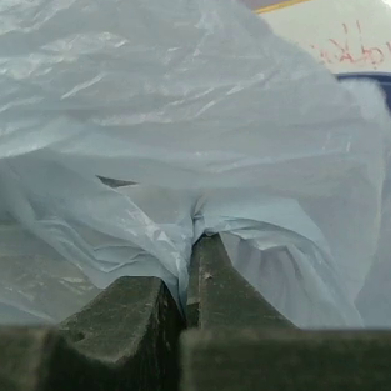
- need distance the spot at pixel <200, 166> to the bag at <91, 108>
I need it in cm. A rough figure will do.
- Around 3 cm.
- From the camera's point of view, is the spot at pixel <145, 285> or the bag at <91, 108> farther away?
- The bag at <91, 108>.
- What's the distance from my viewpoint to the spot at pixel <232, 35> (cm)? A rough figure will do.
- Around 16 cm.
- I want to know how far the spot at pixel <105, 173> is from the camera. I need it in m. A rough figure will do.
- Around 0.14 m.
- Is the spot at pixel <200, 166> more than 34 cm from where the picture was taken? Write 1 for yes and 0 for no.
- 0
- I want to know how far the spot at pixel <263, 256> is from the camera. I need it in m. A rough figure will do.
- Around 0.14 m.
